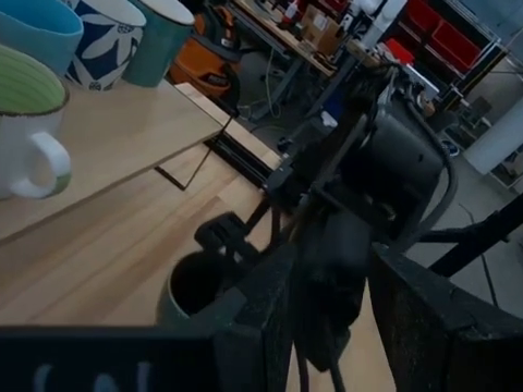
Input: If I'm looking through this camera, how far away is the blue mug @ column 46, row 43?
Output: 13.0 in
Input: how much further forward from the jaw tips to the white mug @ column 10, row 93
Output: 7.3 in
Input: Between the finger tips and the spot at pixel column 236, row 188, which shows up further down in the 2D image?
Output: the finger tips
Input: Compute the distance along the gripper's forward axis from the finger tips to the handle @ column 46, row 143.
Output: 5.9 in
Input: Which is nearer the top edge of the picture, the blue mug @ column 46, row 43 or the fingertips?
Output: the blue mug @ column 46, row 43
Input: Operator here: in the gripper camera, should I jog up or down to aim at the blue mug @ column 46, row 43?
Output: up
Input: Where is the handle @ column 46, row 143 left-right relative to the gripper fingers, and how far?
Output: 7.6 in left
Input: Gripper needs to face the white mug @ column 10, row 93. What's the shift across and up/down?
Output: 9.4 in left and 1.6 in up
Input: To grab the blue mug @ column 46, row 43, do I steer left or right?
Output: left
